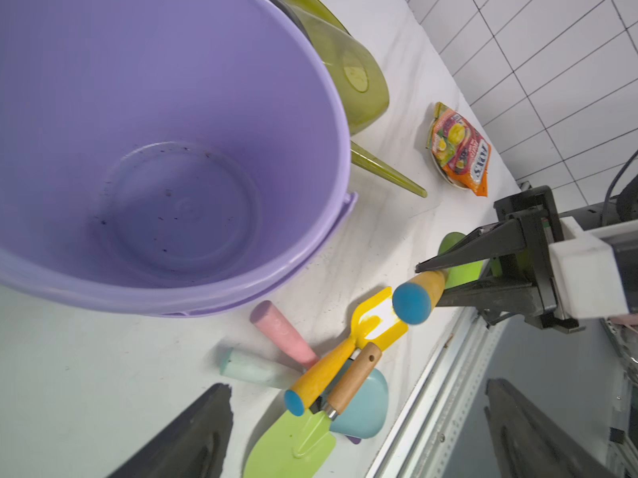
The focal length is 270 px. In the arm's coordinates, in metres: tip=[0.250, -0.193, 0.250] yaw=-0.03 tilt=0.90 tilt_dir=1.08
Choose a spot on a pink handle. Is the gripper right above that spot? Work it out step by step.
Pink handle: at (268, 319)
Where the gripper would land: (246, 352)
Gap right in the image ≈ 0.010 m
Gap up in the image ≈ 0.029 m
Image right, in the arm's axes = (cos(yaw), sin(yaw)) = (cos(-0.03), sin(-0.03)) = (1.000, -0.030)
Image up, in the arm's axes = (-sin(yaw), cos(yaw)) = (0.030, 1.000)
Move = gap right · image right + gap up · image up = 0.010 · (1.000, -0.030) + 0.029 · (0.030, 1.000) = (0.011, 0.029) m
New position = tip + move = (0.250, -0.193) + (0.011, 0.029) = (0.261, -0.164) m
Length of the move = √(0.011² + 0.029²) = 0.031 m
Lined up (within 0.02 m)? 0.031 ≥ 0.02, so no
